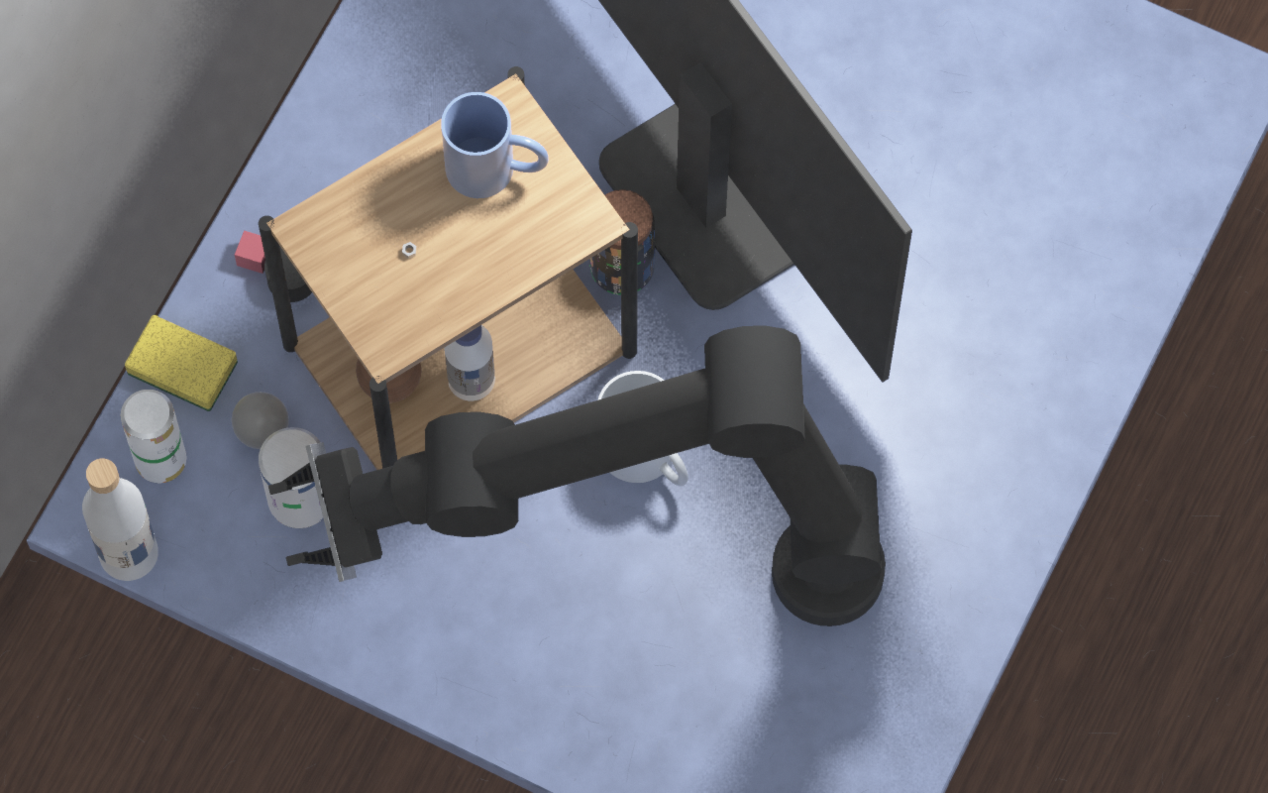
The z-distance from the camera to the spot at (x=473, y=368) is 13.6 ft.
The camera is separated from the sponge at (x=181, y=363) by 13.9 ft.
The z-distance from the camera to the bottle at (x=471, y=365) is 13.6 ft.
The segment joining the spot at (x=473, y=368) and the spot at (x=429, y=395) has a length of 0.3 ft.
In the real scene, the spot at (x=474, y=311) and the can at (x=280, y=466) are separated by 0.9 ft, point to point.
